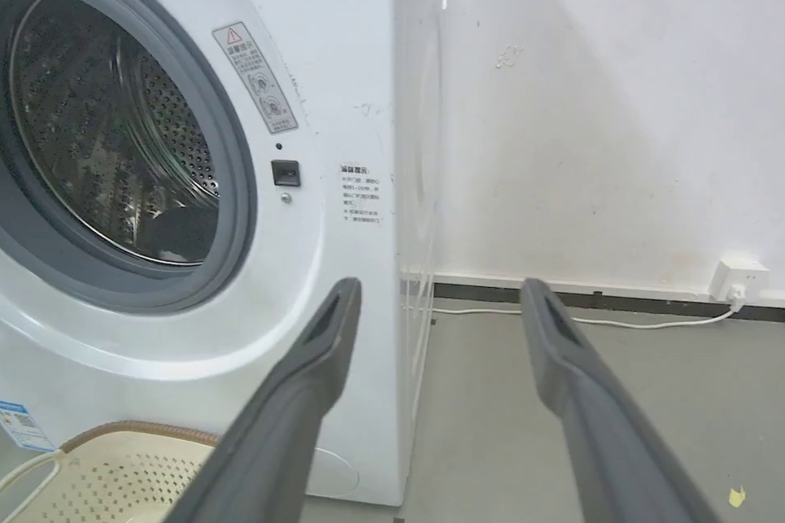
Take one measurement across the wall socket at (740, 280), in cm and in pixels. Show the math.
Real size ≈ 11.6 cm
Endpoints: (712, 278), (767, 282)
Size in pixels = √((767 − 712)² + (282 − 278)²) = 55 px
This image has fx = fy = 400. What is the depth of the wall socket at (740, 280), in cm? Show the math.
Distance = focal length × real size / size in pixels = 400 × 11.6 / 55 = 84.4 cm
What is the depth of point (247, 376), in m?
0.427
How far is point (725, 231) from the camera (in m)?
0.845
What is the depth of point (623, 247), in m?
0.881
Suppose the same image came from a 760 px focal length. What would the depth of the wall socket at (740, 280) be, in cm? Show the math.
Distance = focal length × real size / size in pixels = 760 × 11.6 / 55 = 160.3 cm
